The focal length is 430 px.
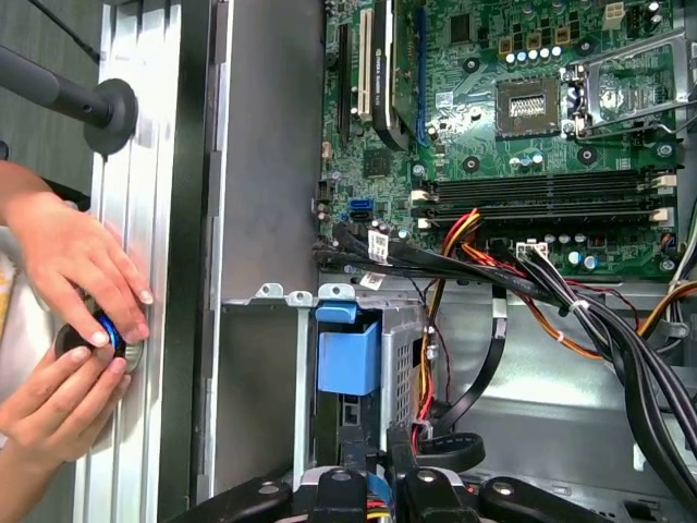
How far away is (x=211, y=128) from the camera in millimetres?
209

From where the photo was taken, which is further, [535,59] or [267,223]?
[535,59]

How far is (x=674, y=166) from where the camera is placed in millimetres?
263

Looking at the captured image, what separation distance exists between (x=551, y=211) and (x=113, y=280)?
385 millimetres

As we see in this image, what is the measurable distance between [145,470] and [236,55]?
403 mm

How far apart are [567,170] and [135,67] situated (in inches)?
17.59

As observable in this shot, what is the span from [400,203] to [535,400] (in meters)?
0.171

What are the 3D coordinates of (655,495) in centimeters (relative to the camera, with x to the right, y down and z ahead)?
(19.7, 14.7, 27.3)

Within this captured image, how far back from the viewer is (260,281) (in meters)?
0.254

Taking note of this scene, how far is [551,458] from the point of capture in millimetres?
296

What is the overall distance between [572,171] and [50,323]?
0.668 meters

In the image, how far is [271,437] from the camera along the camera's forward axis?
11.17 inches

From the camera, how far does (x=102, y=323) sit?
0.404 meters

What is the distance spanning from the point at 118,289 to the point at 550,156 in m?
0.389

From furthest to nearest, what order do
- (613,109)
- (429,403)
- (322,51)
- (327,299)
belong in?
(322,51), (613,109), (429,403), (327,299)

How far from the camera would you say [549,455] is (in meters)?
0.296

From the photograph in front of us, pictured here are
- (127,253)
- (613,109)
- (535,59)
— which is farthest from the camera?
(127,253)

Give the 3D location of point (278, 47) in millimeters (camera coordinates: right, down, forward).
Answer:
(-43, -138, 271)

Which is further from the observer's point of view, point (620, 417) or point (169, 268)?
point (620, 417)

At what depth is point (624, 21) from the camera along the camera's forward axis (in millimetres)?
276

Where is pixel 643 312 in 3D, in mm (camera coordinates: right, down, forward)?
(188, 29, 270)

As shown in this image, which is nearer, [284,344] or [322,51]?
[284,344]

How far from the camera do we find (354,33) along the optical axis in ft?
1.142
